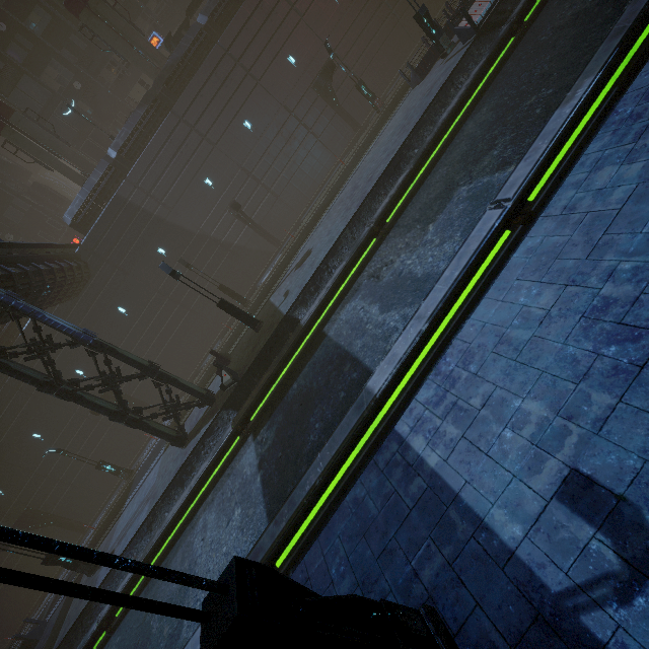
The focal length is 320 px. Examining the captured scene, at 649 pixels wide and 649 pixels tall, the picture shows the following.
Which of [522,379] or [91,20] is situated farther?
[91,20]

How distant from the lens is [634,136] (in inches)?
192

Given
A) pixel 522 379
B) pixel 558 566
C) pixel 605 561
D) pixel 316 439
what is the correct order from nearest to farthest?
1. pixel 605 561
2. pixel 558 566
3. pixel 522 379
4. pixel 316 439

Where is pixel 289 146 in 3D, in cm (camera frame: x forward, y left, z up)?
(2683, 289, 1471)

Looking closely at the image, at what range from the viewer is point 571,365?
3818 millimetres

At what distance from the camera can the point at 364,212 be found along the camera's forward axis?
48.4ft

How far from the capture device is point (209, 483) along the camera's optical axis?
13461 mm

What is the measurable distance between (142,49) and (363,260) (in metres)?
28.4

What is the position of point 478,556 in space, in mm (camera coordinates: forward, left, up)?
(3520, -1666, -2513)

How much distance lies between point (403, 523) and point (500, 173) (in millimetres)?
9266

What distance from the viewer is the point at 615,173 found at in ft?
15.7

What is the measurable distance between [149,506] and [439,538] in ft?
53.5

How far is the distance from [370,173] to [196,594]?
1818cm

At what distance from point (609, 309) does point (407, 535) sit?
376cm

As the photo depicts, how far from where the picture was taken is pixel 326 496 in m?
7.31

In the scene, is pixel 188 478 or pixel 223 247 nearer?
pixel 188 478

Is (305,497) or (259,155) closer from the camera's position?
(305,497)

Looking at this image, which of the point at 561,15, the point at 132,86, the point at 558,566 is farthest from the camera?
the point at 132,86

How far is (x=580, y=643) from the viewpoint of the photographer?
262cm

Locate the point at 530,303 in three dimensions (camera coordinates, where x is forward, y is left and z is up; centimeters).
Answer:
(472, -300, 30)

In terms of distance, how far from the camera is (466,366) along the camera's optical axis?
5.02 metres

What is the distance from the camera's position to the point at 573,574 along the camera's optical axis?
113 inches

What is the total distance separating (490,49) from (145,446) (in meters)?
33.2
